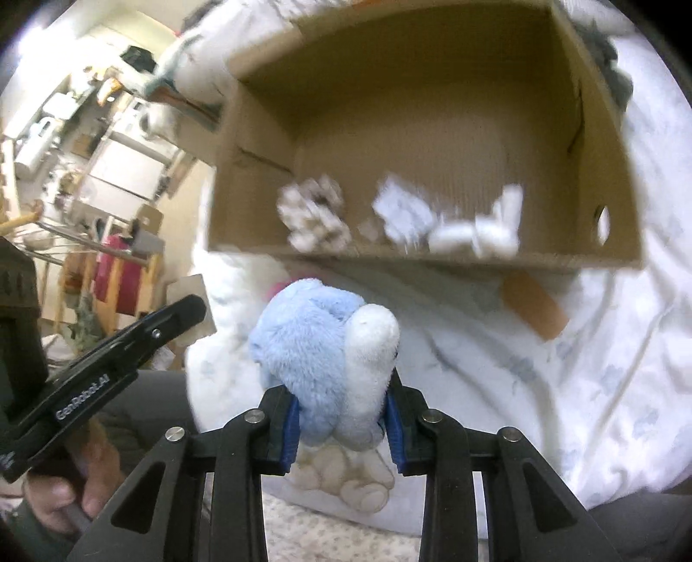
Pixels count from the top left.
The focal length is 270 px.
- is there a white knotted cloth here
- Yes.
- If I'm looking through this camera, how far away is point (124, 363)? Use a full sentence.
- From the lens, point (124, 363) is about 9 cm away.
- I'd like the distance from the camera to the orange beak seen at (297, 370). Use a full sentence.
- This image doesn't seem to have an orange beak in it.
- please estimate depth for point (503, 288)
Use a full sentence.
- Point (503, 288) appears at a camera distance of 16 cm.
